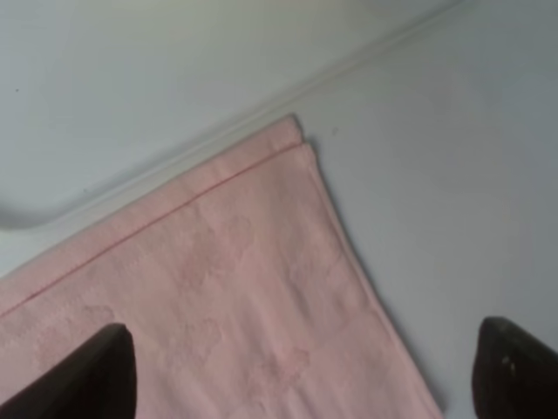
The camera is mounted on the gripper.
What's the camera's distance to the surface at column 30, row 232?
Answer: Somewhere near 26.1cm.
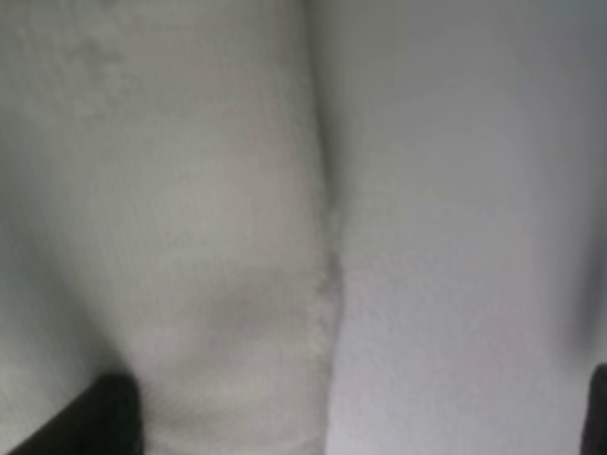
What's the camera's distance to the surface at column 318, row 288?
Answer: Somewhere near 12.2cm.
